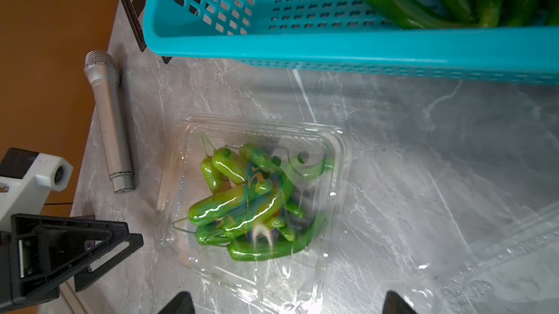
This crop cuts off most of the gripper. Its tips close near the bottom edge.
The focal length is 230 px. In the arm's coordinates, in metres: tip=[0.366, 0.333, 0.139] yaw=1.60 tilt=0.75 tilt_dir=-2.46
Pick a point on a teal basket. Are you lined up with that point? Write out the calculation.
Teal basket: at (356, 46)
Spot straight below the gripper: (357, 249)
Error right in the picture ~ 0.027 m
Error up in the picture ~ 0.105 m
Picture right, in the arm's axes = (cos(yaw), sin(yaw)) = (cos(1.60), sin(1.60)) = (-0.029, 1.000)
Picture up, in the arm's axes = (-sin(yaw), cos(yaw)) = (-1.000, -0.029)
Move = error right * picture right + error up * picture up = 0.027 * (-0.029, 1.000) + 0.105 * (-1.000, -0.029) = (-0.106, 0.024) m
Target = tip + move = (0.366, 0.333) + (-0.106, 0.024) = (0.260, 0.357) m
Length of the move = sqrt((-0.106)**2 + 0.024**2) = 0.109 m
Lined up (within 0.02 m)? 0.109 >= 0.02, so no
